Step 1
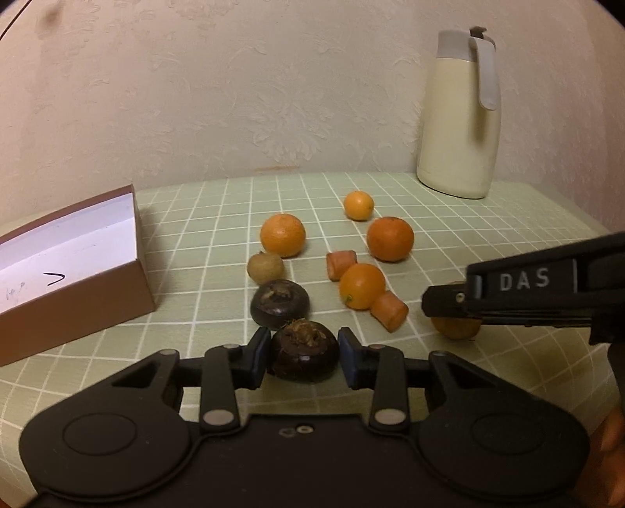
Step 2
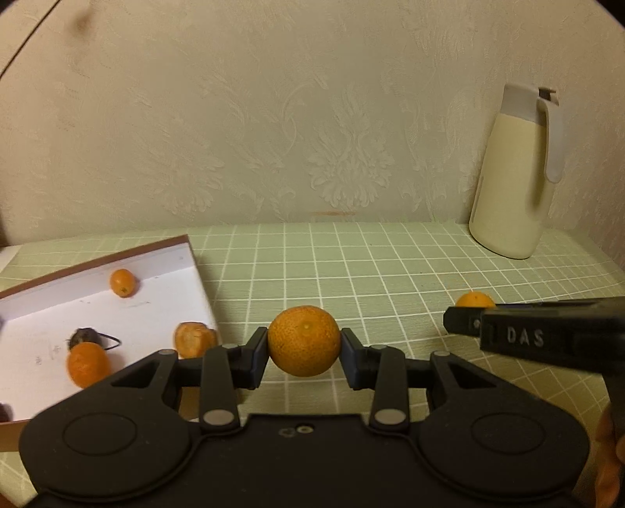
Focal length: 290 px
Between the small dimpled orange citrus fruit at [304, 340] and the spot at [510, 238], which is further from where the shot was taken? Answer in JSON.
{"answer": "spot at [510, 238]"}
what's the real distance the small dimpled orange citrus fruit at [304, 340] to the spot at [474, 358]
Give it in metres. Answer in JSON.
{"answer_m": 0.195}
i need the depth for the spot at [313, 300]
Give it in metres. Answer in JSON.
{"answer_m": 0.302}
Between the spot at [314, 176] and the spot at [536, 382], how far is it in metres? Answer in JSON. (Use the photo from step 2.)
{"answer_m": 0.403}
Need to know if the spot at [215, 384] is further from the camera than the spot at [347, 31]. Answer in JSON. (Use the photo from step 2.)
{"answer": false}
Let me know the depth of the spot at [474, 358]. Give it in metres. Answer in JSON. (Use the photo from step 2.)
{"answer_m": 0.231}
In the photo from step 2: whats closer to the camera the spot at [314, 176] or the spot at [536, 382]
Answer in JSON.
{"answer": "spot at [536, 382]"}
